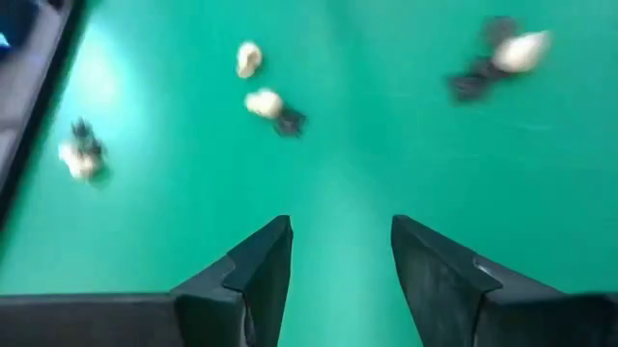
Prompt: So how far away from us is the spot at [307, 309] in this picture (meters)? Tell me briefly.
Response: Around 0.204 meters.

Prompt: How far is the spot at [340, 86] from me, looking through this camera (meters)? Answer in a sentence.
Response: The spot at [340, 86] sits about 0.261 meters away.

Prompt: Which is farther out, the spot at [83, 76] or the spot at [65, 229]? Answer in a sentence.
Response: The spot at [83, 76] is the more distant one.

Prompt: Find the distance between the spot at [239, 146] and the camera. In meters, please. Tell me briefly.
Response: Depth: 0.271 meters.

Prompt: Camera distance of the spot at [338, 108] (meters)? Tell me briefly.
Response: Somewhere near 0.254 meters.

Prompt: what depth is the spot at [379, 147] at
In meters, please. Tell me briefly.
Response: Estimated at 0.230 meters.

